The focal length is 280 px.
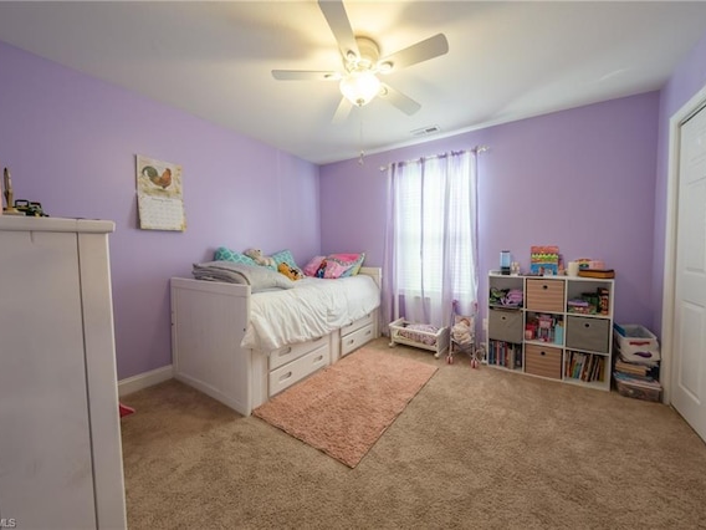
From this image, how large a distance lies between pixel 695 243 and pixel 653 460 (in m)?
1.33

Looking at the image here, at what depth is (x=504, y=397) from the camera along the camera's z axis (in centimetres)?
207

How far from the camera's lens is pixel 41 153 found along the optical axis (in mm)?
1856

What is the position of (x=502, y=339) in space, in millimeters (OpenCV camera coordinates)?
(1392, 684, 2518)

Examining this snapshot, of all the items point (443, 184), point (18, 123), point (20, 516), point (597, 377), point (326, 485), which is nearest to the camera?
point (20, 516)

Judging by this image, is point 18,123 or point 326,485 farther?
point 18,123

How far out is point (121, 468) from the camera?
75cm

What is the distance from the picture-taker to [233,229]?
2.93 m

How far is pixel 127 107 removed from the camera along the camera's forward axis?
7.19 ft

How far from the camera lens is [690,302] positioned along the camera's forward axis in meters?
1.72

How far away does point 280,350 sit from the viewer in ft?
7.04

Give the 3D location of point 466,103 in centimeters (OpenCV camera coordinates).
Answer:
(98, -138, 234)

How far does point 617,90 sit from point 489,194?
3.80ft

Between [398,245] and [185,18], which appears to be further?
[398,245]

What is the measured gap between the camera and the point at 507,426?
1.74m

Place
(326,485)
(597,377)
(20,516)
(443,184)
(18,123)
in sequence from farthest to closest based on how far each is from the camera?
(443,184), (597,377), (18,123), (326,485), (20,516)

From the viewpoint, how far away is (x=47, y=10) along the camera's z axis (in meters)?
1.48

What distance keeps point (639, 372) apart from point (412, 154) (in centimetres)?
281

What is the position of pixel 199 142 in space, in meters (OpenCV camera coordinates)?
(-1.42, -1.14, 2.62)

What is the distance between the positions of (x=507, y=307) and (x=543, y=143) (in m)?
1.56

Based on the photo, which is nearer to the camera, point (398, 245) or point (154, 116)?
point (154, 116)

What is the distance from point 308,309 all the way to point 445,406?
4.15 feet

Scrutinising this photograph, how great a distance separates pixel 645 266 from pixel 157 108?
4207mm
